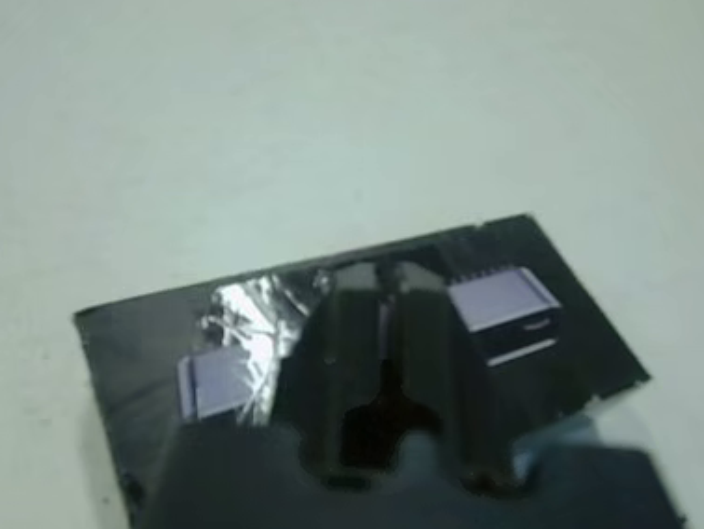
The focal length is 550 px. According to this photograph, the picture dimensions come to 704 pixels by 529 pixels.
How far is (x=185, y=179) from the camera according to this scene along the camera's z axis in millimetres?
167

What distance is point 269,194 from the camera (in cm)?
16.9

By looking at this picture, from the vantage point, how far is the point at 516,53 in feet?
0.843

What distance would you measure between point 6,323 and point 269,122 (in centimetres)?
10.1

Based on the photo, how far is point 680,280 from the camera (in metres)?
0.180

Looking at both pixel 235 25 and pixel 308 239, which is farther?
pixel 235 25

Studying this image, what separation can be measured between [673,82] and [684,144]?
2.16 inches

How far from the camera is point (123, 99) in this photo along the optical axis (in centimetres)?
18.5

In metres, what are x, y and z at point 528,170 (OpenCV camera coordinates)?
(0.064, -0.034, 0.203)

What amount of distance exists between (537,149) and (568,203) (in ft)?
0.094

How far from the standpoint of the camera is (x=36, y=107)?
175mm

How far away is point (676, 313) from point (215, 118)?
16.1cm

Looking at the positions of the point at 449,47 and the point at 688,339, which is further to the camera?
the point at 449,47

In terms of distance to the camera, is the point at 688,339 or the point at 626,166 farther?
the point at 626,166

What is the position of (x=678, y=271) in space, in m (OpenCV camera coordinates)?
(0.111, 0.002, 0.183)

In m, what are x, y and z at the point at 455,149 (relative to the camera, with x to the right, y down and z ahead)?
(0.037, -0.041, 0.202)

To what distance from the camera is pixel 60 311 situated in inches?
5.18

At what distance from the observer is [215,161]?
0.174 meters

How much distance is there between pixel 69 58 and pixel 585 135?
0.625ft

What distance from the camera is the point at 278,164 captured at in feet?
0.584

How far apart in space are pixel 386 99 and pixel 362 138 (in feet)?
0.090
